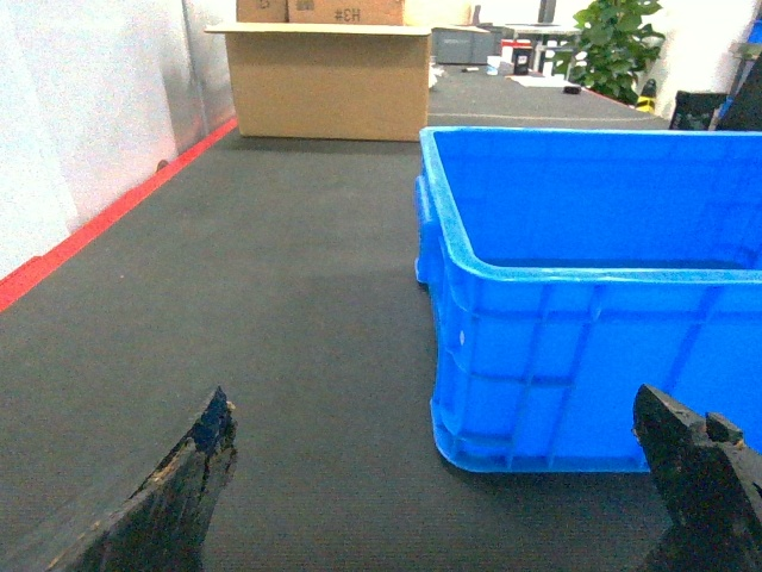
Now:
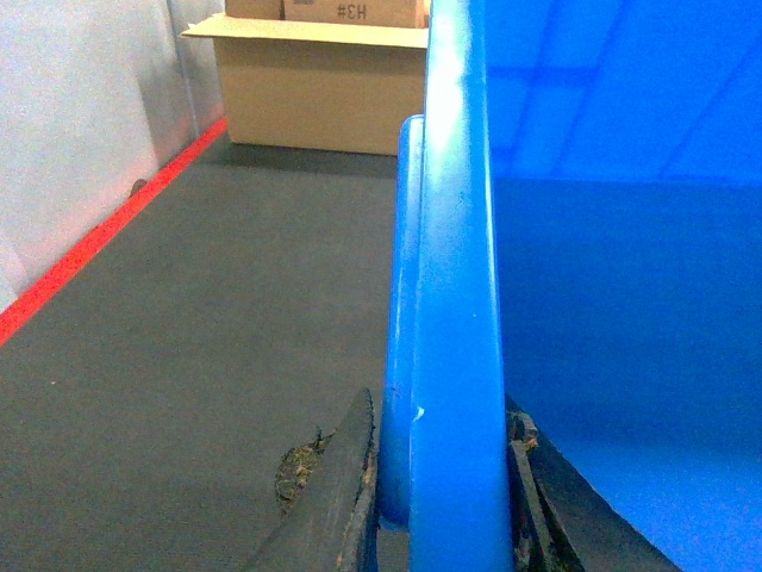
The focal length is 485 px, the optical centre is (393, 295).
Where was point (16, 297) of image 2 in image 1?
[71, 232]
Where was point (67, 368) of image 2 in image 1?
[132, 268]
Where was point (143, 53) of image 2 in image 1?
[167, 51]
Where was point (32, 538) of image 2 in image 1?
[134, 355]
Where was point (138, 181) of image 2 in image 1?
[162, 161]
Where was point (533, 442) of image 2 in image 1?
on the gripper
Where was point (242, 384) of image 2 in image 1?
[287, 271]
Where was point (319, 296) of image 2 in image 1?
[341, 222]
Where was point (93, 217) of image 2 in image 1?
[128, 183]
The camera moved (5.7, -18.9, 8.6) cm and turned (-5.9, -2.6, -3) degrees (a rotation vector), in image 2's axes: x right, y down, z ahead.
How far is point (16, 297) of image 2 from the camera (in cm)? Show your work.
Match in image 1: (71, 232)
Lens distortion: small
Corrected for the turn = (71, 232) rotated by (5.9, 2.6, 3) degrees = (101, 167)
Shift in y = 167 − 297 = -130 px
Pixels from centre = 167 − 295 = -128 px
Depth = (focal length × move down − pixels from centre × move ahead) / shift = (485 × (-18.9) − (-128) × 8.6) / (-130) = (-9166.5 − (-1100.8)) / (-130) = -8065.7 / (-130) = 62.0 cm
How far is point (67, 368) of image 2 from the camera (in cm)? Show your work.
Match in image 1: (132, 268)
Lens distortion: small
Corrected for the turn = (132, 268) rotated by (5.9, 2.6, 3) degrees = (160, 206)
Shift in y = 206 − 368 = -162 px
Pixels from centre = 206 − 295 = -89 px
Depth = (focal length × move down − pixels from centre × move ahead) / shift = (485 × (-18.9) − (-89) × 8.6) / (-162) = (-9166.5 − (-765.4)) / (-162) = -8401.1 / (-162) = 51.9 cm
